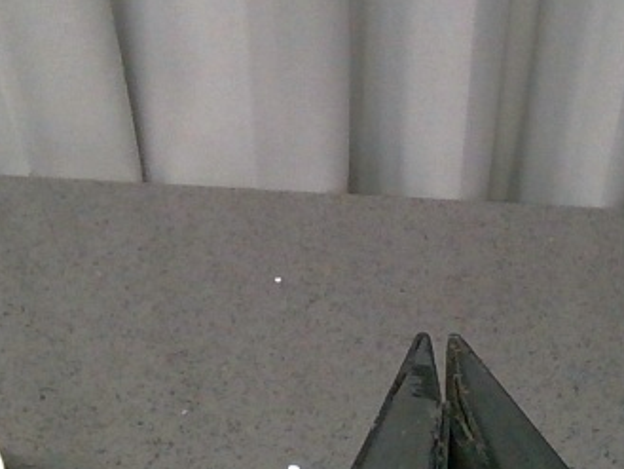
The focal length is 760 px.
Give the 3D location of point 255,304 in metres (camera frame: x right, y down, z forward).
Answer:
(-0.038, 0.048, 0.530)

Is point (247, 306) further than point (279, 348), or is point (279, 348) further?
point (247, 306)

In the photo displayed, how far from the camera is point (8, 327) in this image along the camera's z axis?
522 mm

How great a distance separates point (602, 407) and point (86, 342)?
32.7 centimetres

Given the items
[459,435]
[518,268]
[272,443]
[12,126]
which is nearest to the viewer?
[459,435]

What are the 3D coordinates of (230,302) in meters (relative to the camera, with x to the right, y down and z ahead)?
(-0.056, 0.047, 0.533)

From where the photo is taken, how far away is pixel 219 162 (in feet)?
2.111

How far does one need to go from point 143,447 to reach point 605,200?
0.417 meters

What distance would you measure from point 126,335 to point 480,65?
0.320 m

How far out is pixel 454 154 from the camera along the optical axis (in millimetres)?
609

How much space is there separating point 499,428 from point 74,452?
15.70 inches

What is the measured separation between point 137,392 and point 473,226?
28.7 cm

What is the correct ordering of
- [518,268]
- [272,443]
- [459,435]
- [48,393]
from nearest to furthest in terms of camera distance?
[459,435] < [272,443] < [48,393] < [518,268]

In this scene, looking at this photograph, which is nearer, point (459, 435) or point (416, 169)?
point (459, 435)

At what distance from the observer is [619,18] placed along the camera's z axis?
1.737 ft

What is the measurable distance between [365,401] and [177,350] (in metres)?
0.127

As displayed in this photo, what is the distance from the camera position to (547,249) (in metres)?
0.573

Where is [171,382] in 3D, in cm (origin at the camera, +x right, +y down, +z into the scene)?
(-8.5, 9.0, 47.6)

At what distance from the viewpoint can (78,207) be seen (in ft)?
2.081

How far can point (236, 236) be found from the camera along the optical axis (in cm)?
59.7

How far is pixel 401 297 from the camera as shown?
53.4 centimetres

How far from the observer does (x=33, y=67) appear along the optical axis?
1.903 ft

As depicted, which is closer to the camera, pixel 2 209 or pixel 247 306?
pixel 247 306
